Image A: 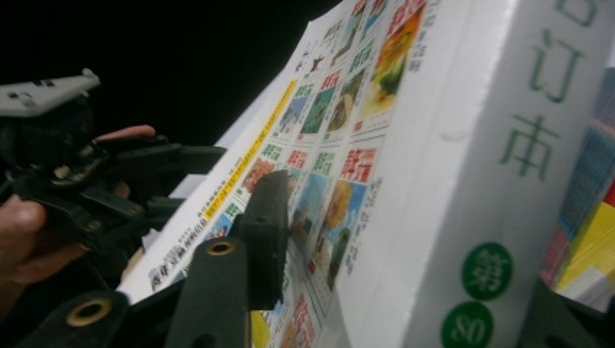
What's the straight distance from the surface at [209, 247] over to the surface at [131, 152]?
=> I get 20.7 centimetres.
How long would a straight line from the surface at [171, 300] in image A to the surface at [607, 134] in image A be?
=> ~14.1 centimetres
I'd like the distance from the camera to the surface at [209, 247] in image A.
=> Somewhere near 7.8 centimetres.
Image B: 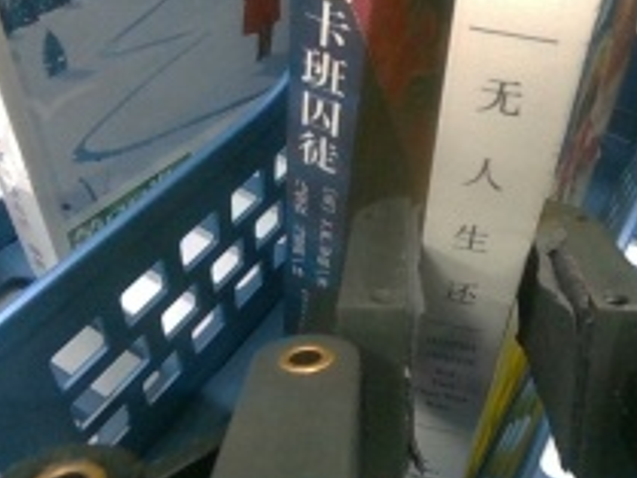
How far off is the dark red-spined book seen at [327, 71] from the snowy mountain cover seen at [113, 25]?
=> Approximately 7.3 centimetres.
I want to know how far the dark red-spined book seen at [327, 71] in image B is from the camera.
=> Maybe 12.3 centimetres.
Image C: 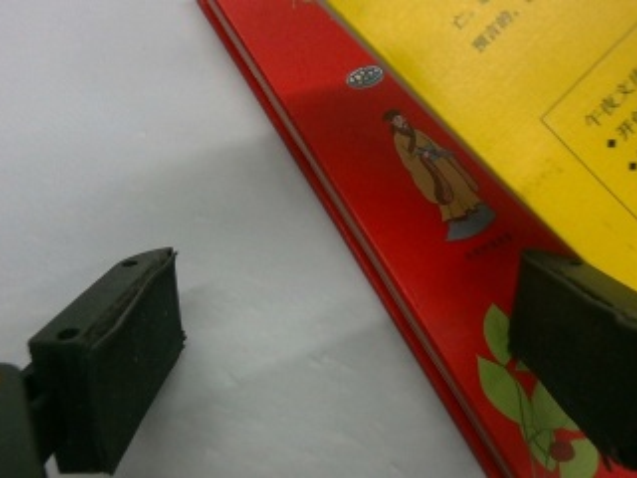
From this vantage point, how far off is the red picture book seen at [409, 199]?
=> That's 11.7 centimetres.
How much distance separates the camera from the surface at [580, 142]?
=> Roughly 8.6 centimetres from the viewpoint.
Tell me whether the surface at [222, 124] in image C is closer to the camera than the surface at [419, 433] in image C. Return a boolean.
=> false
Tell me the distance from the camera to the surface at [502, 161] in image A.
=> 4.4 centimetres or so.
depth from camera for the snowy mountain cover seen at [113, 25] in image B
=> The camera is 16.9 centimetres from the snowy mountain cover seen at [113, 25] in image B.
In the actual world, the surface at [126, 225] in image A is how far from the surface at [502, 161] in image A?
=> Approximately 21.5 centimetres.
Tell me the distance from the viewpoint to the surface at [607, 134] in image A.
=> Its depth is about 10.4 centimetres.
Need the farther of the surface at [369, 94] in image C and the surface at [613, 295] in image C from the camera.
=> The farther one is the surface at [369, 94] in image C.
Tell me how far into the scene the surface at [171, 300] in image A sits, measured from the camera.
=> Somewhere near 7.0 centimetres.
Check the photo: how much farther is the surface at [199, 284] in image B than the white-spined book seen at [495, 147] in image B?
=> 8.8 centimetres.
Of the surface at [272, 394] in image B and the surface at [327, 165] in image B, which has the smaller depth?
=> That's the surface at [272, 394] in image B.
